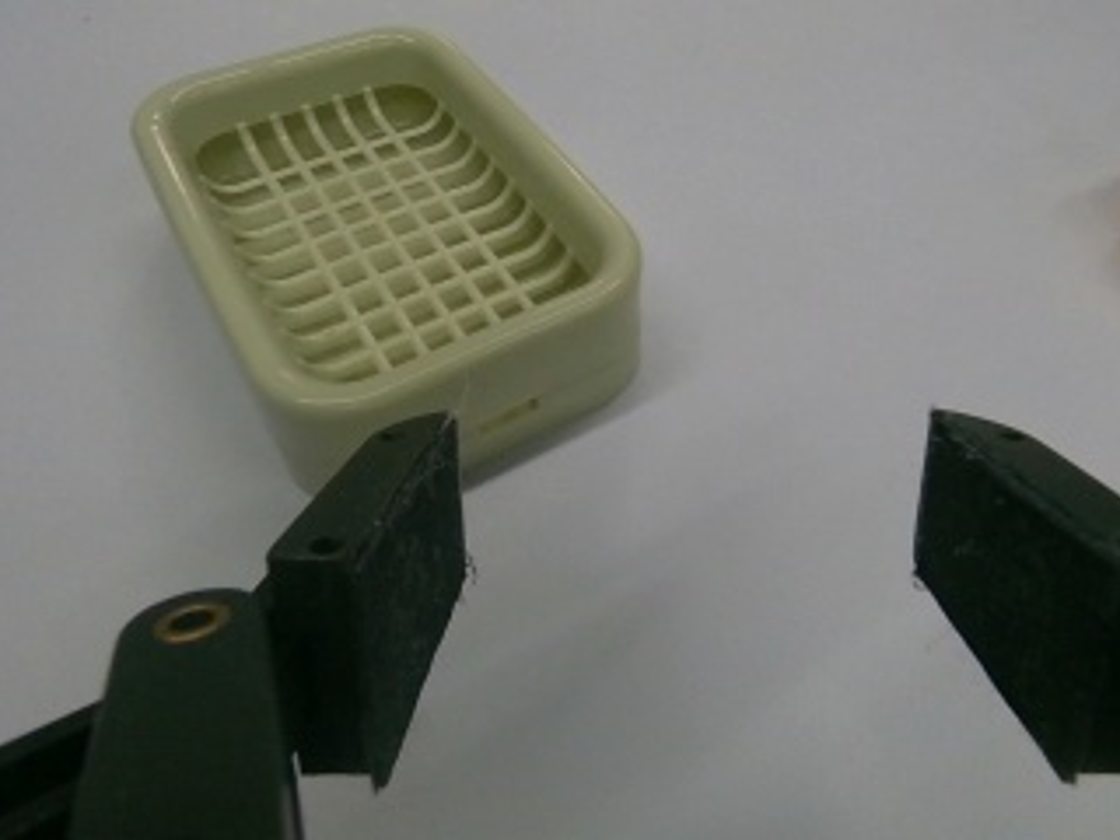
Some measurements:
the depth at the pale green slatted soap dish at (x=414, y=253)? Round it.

19 centimetres

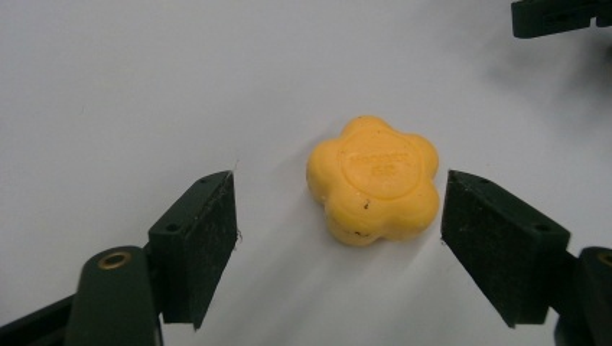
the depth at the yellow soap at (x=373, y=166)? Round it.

14 centimetres

